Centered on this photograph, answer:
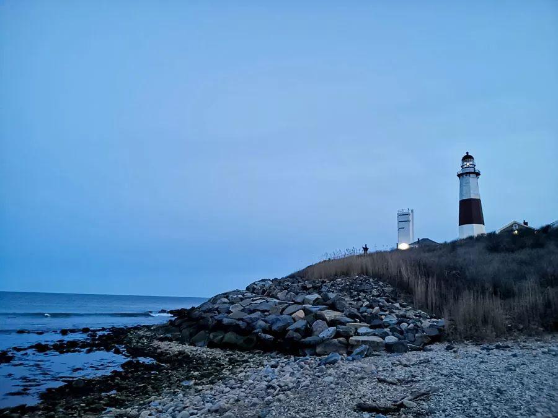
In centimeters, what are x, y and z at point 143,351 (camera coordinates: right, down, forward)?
(-456, 480, 1230)

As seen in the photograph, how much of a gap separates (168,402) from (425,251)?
1642 centimetres

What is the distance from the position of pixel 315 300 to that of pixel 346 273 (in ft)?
14.6

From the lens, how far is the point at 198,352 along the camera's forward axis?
35.2ft

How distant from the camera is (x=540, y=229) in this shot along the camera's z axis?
19094mm

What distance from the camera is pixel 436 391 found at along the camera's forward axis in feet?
15.7

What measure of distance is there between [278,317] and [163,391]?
3764mm

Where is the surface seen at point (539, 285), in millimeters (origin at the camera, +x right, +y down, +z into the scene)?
(6805, 2012, 9562)

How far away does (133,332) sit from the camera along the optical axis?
62.0ft

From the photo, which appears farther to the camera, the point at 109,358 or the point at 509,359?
the point at 109,358

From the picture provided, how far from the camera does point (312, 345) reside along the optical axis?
27.8 ft

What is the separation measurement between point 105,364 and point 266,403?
24.9ft

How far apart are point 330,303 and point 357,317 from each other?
134 centimetres

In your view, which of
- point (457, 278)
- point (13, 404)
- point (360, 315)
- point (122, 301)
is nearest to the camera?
point (13, 404)

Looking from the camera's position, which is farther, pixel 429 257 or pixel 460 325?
pixel 429 257

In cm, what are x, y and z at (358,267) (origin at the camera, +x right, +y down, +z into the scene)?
(323, 239, 1484)

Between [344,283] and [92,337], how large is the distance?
12809mm

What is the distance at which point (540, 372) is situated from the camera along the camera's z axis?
5.11m

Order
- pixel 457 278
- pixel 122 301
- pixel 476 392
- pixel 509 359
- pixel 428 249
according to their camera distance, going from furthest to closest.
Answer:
pixel 122 301
pixel 428 249
pixel 457 278
pixel 509 359
pixel 476 392

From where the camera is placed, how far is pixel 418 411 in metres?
4.34

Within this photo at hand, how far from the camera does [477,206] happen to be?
28.6 metres

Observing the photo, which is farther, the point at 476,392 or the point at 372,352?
the point at 372,352

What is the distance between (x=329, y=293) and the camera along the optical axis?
11.4 metres
